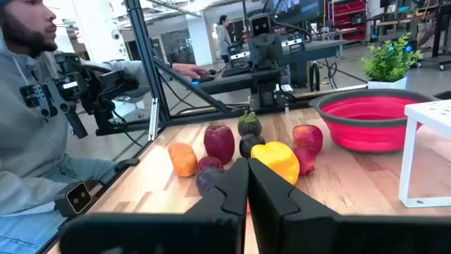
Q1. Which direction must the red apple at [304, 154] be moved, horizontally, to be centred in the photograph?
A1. Left

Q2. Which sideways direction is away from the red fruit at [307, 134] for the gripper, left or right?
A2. Left

